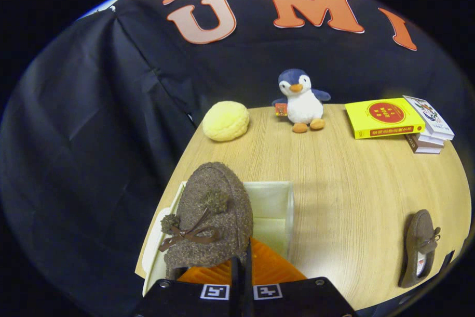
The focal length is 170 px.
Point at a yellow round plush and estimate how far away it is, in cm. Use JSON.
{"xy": [226, 121], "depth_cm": 51.3}
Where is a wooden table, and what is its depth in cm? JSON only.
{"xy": [350, 194], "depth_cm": 34.0}
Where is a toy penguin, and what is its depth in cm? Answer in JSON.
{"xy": [302, 101], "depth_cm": 45.5}
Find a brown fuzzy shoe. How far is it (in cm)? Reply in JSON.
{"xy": [209, 215], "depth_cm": 12.7}
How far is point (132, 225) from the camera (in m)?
0.663
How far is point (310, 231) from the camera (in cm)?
32.0
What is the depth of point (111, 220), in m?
0.563
